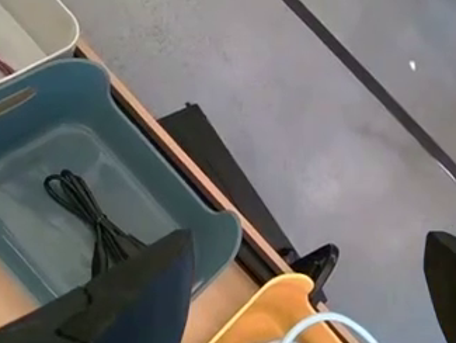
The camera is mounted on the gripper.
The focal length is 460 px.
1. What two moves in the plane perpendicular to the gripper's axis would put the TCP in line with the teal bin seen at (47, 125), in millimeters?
203 millimeters left; 43 millimeters down
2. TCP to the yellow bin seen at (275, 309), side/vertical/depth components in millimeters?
8 millimeters left; 197 millimeters down; 235 millimeters forward
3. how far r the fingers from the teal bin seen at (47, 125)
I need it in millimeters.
349 millimeters
